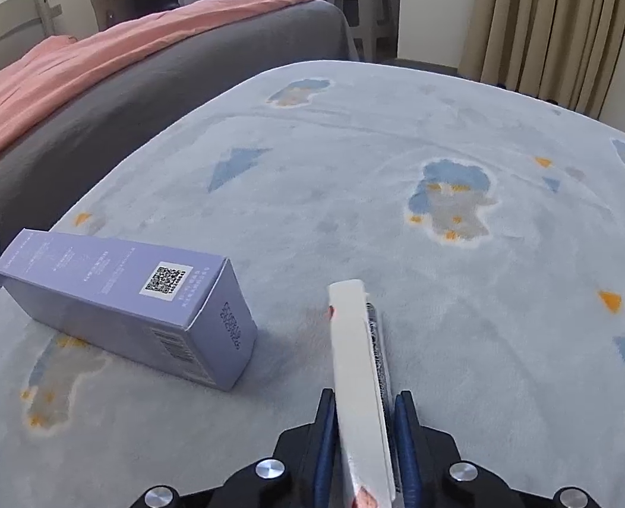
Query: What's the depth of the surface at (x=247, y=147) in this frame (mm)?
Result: 267 millimeters.
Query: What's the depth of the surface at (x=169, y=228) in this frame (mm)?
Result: 208 millimeters.
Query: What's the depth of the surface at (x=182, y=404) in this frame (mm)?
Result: 130 millimeters.
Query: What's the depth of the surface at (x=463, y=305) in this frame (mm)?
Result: 149 millimeters.
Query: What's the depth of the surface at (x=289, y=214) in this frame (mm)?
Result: 204 millimeters.
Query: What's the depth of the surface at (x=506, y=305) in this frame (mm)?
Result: 146 millimeters.
